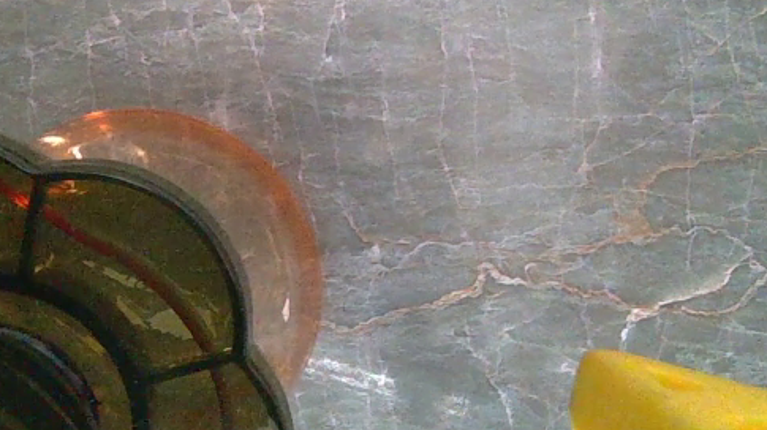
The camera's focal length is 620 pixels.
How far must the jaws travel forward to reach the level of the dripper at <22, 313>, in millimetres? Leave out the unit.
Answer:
11
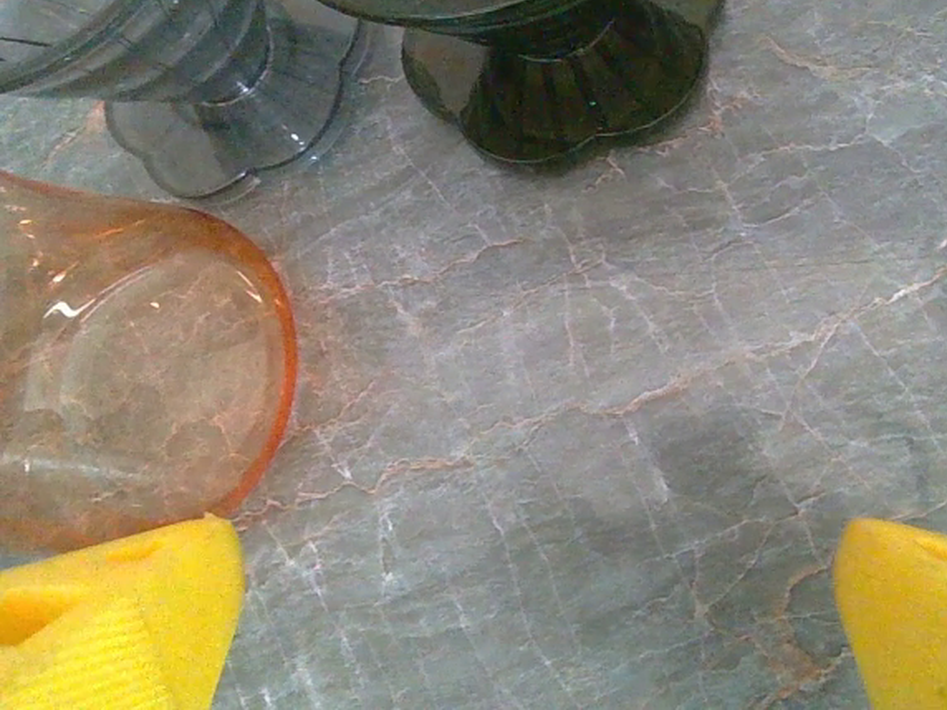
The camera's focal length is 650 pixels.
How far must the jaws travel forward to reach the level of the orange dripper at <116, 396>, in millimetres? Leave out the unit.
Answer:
108
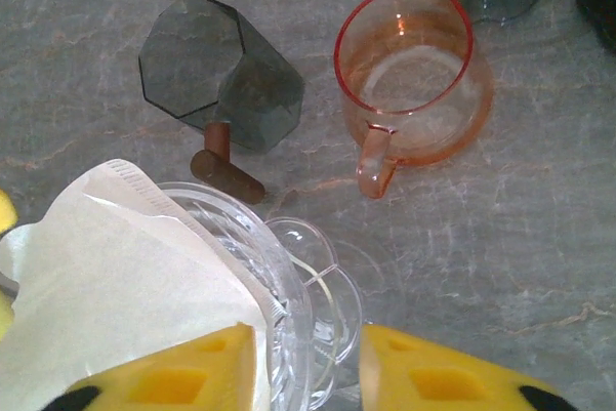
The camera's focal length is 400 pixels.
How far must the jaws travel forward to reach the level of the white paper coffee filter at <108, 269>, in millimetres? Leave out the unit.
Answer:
33
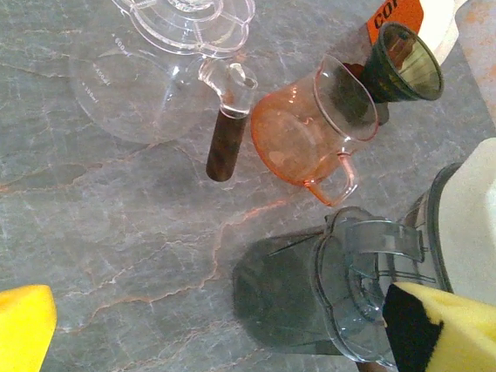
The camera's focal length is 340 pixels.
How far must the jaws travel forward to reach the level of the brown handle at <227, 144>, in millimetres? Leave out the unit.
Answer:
159
